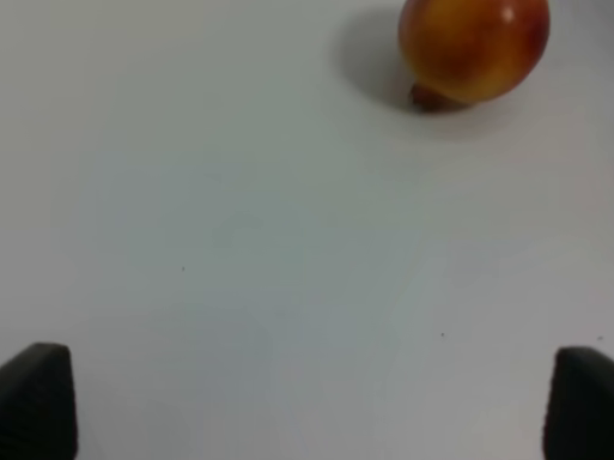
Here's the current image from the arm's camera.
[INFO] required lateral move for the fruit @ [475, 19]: right
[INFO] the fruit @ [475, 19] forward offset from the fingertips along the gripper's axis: 10.4 in
